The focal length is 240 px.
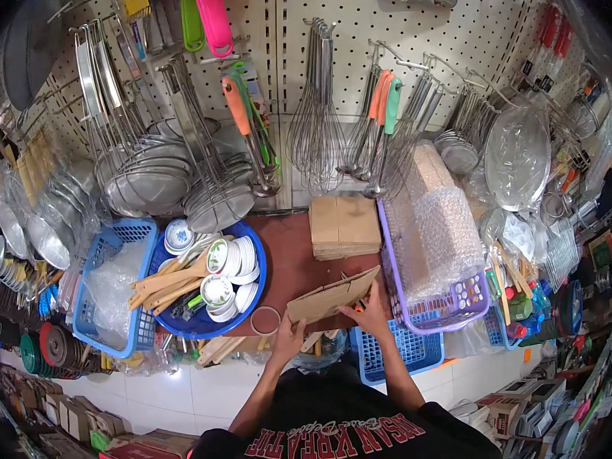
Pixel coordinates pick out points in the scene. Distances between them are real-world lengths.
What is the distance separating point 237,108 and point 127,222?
57.0cm

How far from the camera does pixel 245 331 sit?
623 mm

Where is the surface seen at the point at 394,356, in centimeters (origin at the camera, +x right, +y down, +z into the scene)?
(19.1, 27.1, 42.8)

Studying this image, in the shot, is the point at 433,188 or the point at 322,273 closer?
the point at 433,188

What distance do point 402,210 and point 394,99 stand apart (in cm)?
32.4

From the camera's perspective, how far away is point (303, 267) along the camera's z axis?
711mm

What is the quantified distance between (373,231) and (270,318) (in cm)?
39.3

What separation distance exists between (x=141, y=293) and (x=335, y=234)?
545 millimetres

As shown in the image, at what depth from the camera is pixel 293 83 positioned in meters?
0.397

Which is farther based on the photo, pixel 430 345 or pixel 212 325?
pixel 430 345

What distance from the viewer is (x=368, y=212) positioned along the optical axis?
71.1cm

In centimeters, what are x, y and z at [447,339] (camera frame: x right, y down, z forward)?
(70.2, 54.2, 92.0)

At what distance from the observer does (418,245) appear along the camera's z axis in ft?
1.619

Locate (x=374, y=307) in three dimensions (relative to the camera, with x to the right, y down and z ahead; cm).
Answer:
(15.3, 17.6, 49.3)

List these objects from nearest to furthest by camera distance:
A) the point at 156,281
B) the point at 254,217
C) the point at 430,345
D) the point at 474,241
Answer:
the point at 474,241 → the point at 156,281 → the point at 254,217 → the point at 430,345

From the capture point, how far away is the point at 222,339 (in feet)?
2.828

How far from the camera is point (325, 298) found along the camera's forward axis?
1.509 ft

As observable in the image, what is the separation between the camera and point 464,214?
1.281ft

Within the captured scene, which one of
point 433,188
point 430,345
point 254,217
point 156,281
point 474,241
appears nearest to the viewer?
point 474,241

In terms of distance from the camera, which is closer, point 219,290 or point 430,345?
point 219,290

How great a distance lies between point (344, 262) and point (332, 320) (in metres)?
0.186

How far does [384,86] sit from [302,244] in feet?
1.777

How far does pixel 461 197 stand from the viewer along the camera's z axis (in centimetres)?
41.0
